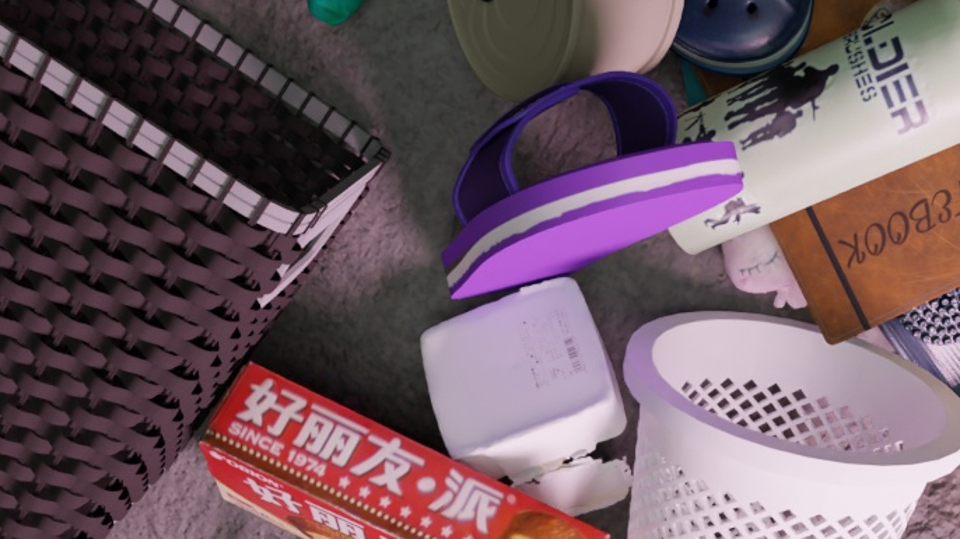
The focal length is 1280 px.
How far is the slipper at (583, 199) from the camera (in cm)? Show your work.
Edges: (446, 273), (735, 145)
Real size parallel to the image plane ≈ 16.5 cm
Size in the image = √((735 - 446)² + (273 - 145)²) = 316 px
Distance = focal length · real size / size in the image = 1280 · 16.5 / 316 = 66.8 cm
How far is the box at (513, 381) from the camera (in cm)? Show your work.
Edges: (505, 296), (579, 516)
Real size parallel to the image plane ≈ 14.5 cm
Size in the image = √((579 - 505)² + (516 - 296)²) = 232 px
Distance = focal length · real size / size in the image = 1280 · 14.5 / 232 = 80.0 cm
